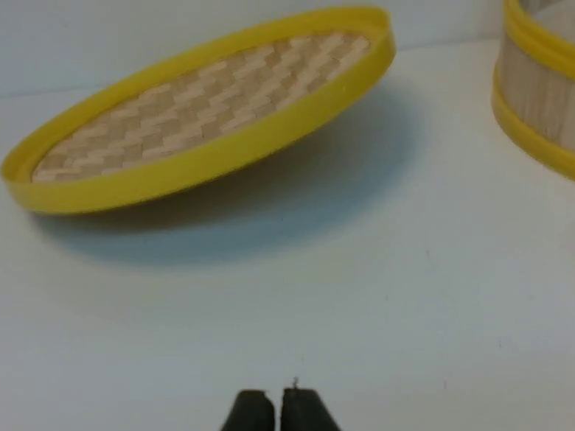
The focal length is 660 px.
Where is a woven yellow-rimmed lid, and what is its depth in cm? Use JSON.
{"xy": [211, 109], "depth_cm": 43.1}
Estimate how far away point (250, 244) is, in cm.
37.7
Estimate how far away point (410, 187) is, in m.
0.404
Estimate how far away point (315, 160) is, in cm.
43.7
